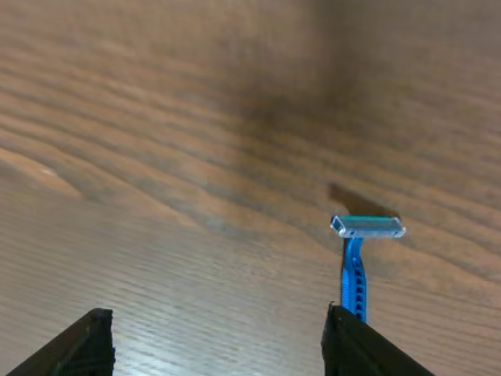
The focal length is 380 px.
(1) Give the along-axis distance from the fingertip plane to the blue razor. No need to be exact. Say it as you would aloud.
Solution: Nine centimetres
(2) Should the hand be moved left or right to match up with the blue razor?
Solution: Right
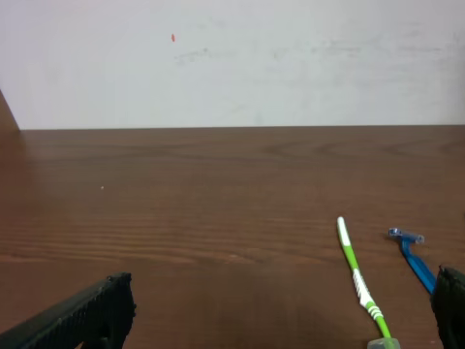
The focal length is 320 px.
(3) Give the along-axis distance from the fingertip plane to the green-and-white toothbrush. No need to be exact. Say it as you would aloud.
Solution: Fourteen centimetres
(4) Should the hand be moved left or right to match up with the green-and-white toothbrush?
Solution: Right
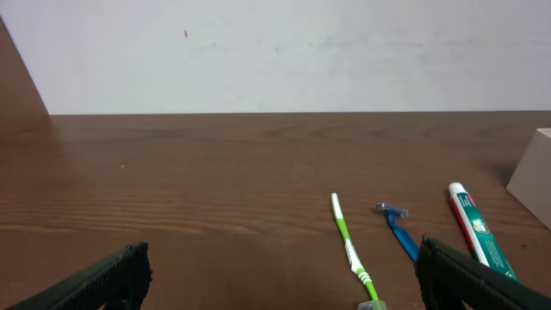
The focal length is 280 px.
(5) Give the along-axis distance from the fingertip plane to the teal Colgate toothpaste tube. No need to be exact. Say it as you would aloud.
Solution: Fourteen centimetres
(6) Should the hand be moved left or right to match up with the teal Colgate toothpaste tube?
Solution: Right
